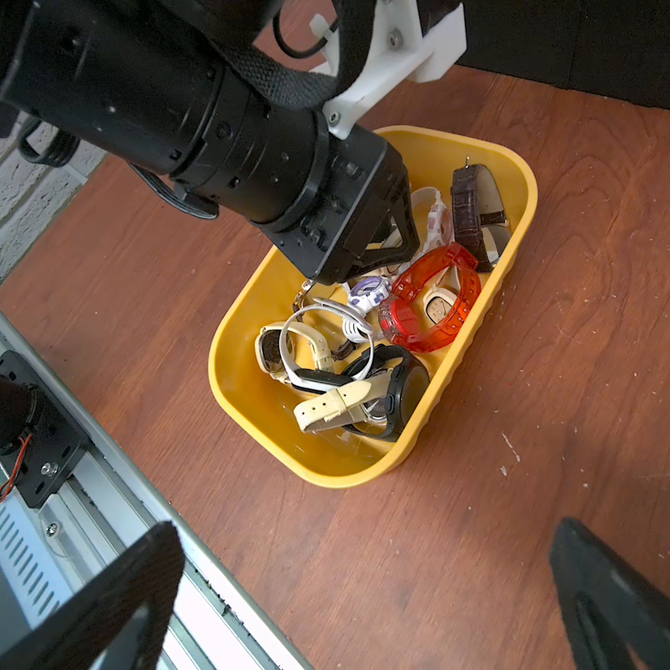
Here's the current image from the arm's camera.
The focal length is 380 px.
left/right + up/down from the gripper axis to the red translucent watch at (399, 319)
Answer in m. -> Move 0.018 metres right and 0.025 metres down.
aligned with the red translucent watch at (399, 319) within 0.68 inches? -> No
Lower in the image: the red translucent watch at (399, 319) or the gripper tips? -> In the image, the gripper tips appear lower than the red translucent watch at (399, 319).
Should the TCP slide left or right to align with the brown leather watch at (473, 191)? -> That's right.
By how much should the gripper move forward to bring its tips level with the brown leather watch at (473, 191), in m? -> About 0.208 metres, forward only.
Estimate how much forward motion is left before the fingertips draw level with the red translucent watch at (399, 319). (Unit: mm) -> About 181 millimetres, forward only.
